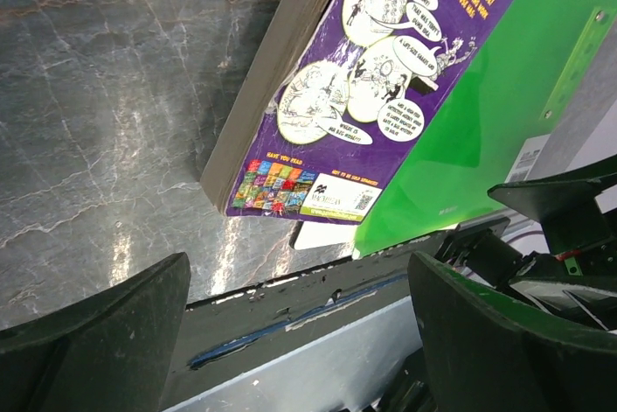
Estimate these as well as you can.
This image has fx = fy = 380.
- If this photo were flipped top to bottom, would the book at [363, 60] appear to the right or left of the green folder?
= left
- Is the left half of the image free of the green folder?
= yes
